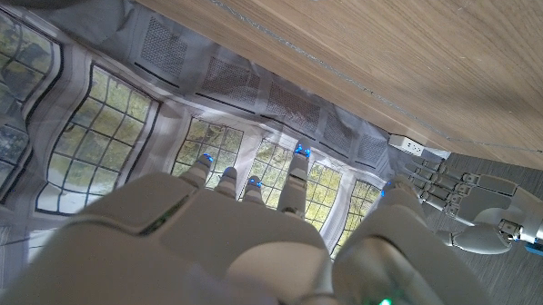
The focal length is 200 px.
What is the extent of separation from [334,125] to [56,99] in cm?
82.4

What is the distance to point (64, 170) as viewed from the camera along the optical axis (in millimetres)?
508

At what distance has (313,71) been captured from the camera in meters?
0.535

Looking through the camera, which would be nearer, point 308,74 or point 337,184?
point 308,74

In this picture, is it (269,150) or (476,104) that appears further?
(269,150)

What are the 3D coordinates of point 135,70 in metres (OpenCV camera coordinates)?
(-0.380, -0.212, 0.577)

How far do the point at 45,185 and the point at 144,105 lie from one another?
29.0cm

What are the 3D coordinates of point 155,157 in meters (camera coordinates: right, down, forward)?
(-0.333, 0.014, 0.587)

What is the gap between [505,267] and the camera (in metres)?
1.239

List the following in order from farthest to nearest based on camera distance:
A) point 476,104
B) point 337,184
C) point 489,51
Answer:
point 337,184 > point 476,104 > point 489,51

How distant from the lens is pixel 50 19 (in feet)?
1.578

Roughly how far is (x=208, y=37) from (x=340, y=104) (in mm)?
493

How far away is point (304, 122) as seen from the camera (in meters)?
0.721

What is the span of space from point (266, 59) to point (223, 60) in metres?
0.150

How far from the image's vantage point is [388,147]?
92.5 centimetres

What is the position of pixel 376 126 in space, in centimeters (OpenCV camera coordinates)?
(46.7, -10.6, 88.9)

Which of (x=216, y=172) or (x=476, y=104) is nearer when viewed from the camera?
(x=476, y=104)

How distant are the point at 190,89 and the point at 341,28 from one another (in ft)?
1.560

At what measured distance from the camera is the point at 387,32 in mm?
277

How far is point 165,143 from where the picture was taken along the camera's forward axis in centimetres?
60.5

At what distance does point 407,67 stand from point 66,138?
2.495 feet

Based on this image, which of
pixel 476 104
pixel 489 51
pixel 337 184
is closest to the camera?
pixel 489 51

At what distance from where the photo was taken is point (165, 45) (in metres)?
0.598
